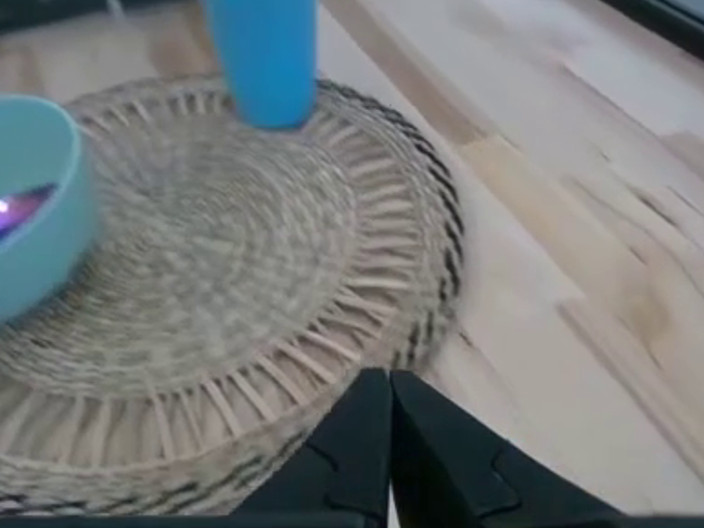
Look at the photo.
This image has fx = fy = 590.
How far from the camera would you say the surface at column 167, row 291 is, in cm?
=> 34.3 centimetres.
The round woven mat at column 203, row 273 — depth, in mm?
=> 351 millimetres.
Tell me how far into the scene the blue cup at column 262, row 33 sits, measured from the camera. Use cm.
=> 38.8 centimetres.
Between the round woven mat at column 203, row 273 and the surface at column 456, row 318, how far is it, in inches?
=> 5.9 inches.
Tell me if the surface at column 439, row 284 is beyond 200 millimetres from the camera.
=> Yes.
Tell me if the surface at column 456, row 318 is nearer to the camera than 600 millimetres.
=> Yes.
